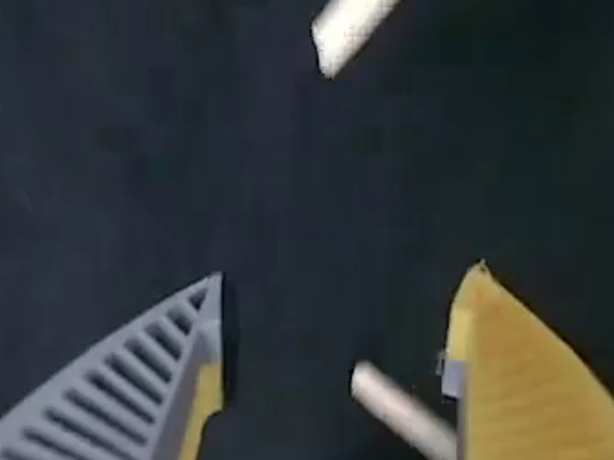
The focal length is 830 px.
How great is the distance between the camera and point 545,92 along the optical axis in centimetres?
19.3

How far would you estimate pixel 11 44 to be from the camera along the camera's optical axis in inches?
7.30

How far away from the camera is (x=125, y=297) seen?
0.215 metres

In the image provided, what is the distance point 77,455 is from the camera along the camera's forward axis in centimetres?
9.3

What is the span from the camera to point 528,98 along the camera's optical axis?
0.635 ft

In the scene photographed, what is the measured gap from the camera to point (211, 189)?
0.662 ft

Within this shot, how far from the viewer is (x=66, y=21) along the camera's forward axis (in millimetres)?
184

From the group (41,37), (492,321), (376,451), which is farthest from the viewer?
(376,451)

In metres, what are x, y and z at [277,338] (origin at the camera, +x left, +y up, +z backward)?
(0.008, -0.028, -0.221)

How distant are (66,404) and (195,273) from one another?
11.1 cm

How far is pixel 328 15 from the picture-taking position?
0.185 m

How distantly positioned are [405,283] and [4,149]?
0.104 metres

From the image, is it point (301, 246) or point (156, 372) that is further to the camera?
point (301, 246)

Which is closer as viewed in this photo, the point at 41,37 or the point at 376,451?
the point at 41,37

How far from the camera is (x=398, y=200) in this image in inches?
8.03

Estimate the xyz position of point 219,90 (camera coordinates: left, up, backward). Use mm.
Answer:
(20, 32, -191)

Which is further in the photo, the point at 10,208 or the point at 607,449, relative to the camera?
the point at 10,208

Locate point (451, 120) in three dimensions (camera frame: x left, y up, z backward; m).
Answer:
(-0.034, 0.026, -0.195)

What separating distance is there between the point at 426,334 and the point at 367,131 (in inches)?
2.30

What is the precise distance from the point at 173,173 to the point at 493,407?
118 millimetres

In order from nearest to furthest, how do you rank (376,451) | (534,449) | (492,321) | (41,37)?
(534,449)
(492,321)
(41,37)
(376,451)

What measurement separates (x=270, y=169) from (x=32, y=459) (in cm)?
11.7
